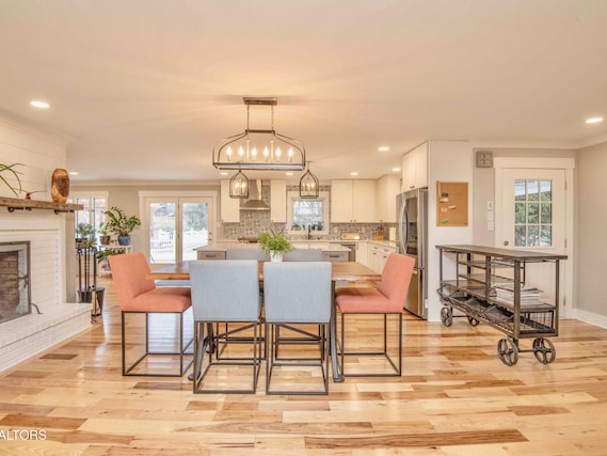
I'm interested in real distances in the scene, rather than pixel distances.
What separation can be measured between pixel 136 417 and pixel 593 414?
288cm

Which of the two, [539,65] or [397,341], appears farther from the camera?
[397,341]

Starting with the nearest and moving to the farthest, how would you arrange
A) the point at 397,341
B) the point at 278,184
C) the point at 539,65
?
the point at 539,65
the point at 397,341
the point at 278,184

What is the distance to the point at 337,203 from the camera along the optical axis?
714 cm

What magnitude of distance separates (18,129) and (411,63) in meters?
3.65

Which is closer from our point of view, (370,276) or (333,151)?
(370,276)

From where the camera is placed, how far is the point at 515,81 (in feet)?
8.05

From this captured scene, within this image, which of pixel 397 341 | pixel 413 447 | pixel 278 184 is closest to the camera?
pixel 413 447

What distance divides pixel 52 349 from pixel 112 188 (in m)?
5.24

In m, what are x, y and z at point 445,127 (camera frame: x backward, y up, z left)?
(-3.63, 1.06, -1.50)

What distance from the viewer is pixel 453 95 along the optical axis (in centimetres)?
271

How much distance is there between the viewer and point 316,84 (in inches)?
95.8

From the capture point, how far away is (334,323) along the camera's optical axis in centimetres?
275

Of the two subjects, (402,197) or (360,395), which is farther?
(402,197)

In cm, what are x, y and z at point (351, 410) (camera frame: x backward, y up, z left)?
(-218, -117, -31)

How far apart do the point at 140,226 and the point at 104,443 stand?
20.8ft

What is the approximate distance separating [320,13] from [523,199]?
3.89 meters

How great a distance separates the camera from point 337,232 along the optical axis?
7.42 metres

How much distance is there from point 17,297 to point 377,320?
3861mm

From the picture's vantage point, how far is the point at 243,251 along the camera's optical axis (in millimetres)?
3510

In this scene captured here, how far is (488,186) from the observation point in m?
4.28

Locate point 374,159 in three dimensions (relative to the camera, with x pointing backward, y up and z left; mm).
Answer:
(-5244, 1051, -1095)

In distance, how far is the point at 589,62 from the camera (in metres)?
2.18
